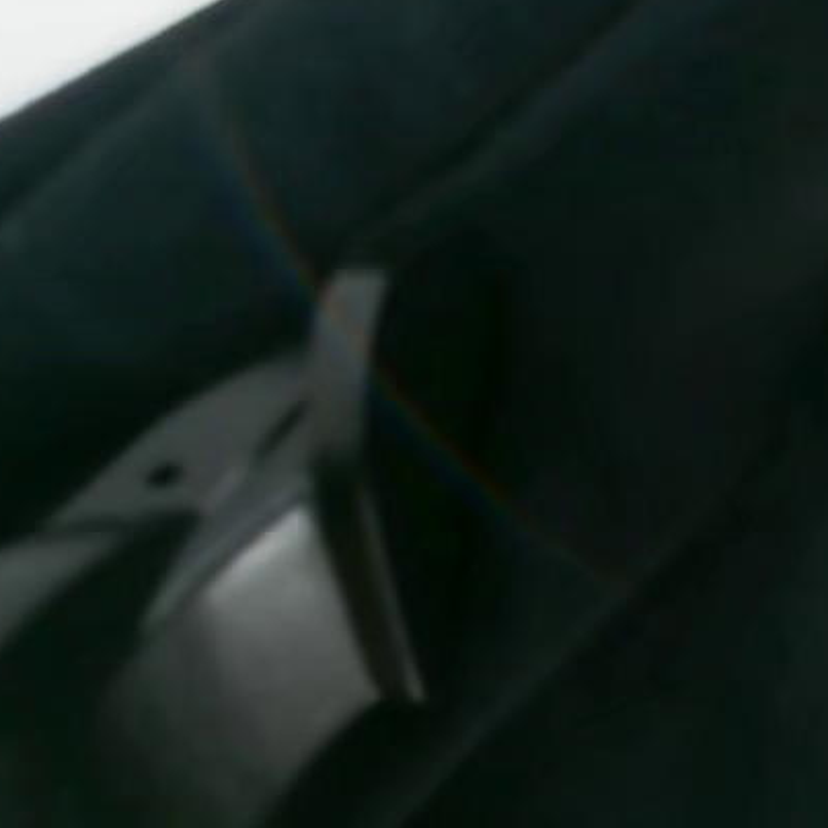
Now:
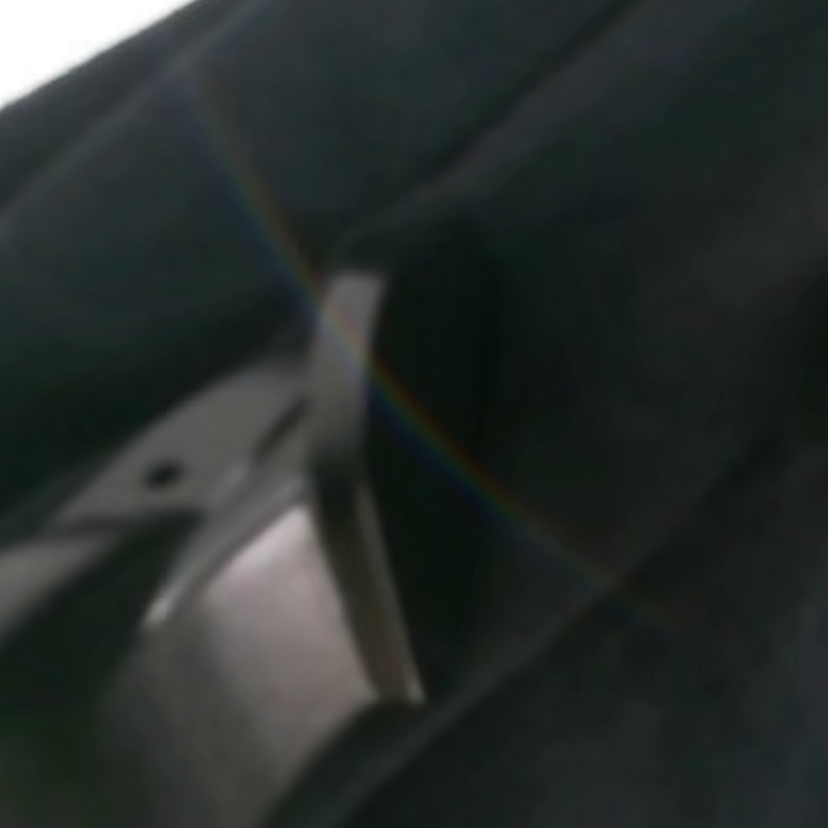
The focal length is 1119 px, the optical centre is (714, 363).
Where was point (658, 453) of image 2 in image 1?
moved
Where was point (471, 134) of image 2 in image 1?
moved
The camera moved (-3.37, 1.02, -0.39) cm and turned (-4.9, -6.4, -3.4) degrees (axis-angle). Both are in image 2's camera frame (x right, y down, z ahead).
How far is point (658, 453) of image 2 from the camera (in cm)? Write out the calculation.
Match in image 1: it moved, so can't triangulate
Depth by eye: about 11.7 cm
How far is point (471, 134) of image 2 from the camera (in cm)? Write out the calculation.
Match in image 1: it moved, so can't triangulate
Depth by eye: about 11.2 cm
